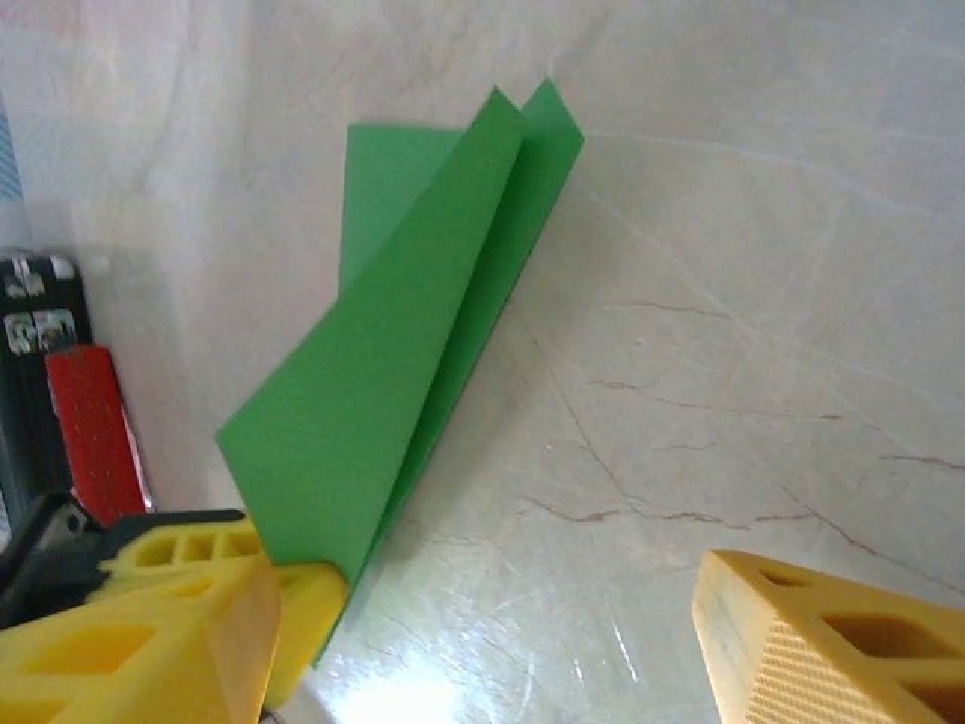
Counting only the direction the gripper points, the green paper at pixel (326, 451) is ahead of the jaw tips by 2.0 in.
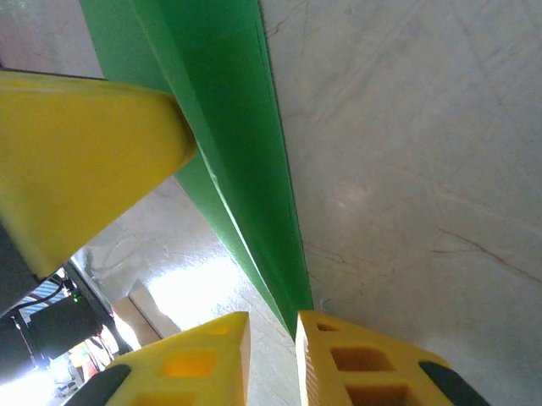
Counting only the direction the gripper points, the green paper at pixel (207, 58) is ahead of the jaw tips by 0.8 in.
